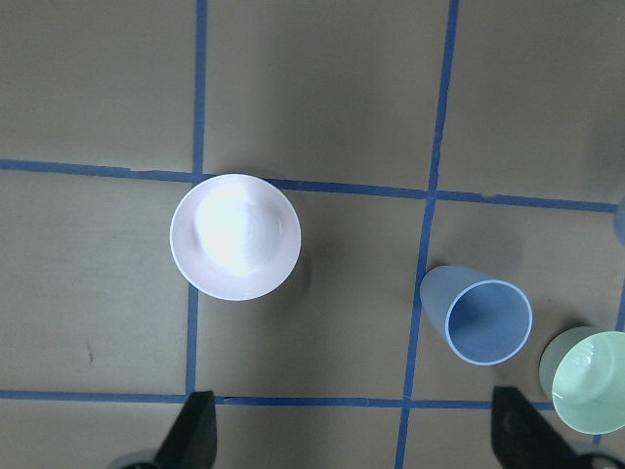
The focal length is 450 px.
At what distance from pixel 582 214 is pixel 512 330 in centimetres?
17.6

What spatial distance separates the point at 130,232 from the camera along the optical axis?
45.2 cm

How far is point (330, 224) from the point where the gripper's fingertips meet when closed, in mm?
317

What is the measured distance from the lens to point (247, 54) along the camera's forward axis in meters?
0.434

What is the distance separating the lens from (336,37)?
0.439 m

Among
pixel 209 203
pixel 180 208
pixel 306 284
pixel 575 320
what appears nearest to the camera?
pixel 180 208

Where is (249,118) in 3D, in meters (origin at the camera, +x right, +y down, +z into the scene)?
(-0.064, -0.115, 0.444)

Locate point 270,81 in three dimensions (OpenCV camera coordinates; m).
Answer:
(-0.043, -0.150, 0.440)

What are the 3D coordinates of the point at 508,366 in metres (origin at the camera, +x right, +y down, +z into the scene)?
(0.221, 0.150, 0.519)

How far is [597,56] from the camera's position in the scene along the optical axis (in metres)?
0.466

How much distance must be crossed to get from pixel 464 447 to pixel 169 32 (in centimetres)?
54.9

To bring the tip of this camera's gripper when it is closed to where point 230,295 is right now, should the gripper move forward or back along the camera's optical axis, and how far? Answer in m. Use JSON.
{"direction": "forward", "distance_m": 0.272}

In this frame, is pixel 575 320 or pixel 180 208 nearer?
pixel 180 208

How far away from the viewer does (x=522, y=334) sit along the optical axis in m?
0.403

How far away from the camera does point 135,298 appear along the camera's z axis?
464mm

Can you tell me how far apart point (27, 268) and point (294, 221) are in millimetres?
270

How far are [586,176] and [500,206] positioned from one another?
0.328ft

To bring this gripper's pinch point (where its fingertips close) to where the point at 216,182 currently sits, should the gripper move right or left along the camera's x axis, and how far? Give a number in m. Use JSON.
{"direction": "left", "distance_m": 0.104}

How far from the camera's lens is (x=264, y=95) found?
0.442 metres

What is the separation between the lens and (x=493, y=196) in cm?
48.2

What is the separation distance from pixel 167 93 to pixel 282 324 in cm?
25.9

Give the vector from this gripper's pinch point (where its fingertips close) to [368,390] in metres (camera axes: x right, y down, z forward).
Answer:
(0.047, 0.115, 0.346)

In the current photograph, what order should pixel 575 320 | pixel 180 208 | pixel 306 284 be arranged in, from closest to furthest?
pixel 180 208 < pixel 306 284 < pixel 575 320

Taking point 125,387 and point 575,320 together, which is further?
point 575,320

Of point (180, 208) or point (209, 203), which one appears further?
point (209, 203)

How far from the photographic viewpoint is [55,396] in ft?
1.552

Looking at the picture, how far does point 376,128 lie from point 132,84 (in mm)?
239
